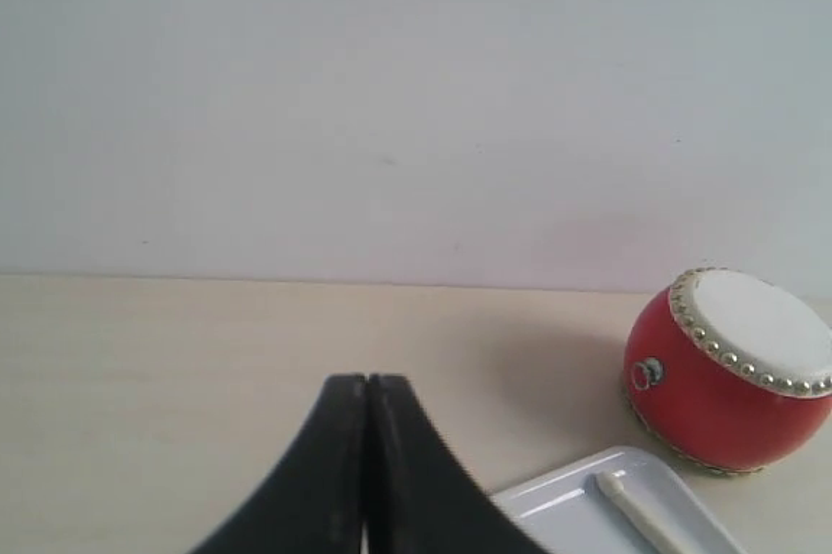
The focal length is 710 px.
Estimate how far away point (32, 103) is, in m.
0.508
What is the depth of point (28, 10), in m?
0.472
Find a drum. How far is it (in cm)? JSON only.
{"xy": [731, 372], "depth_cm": 50.8}
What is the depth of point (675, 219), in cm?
67.4
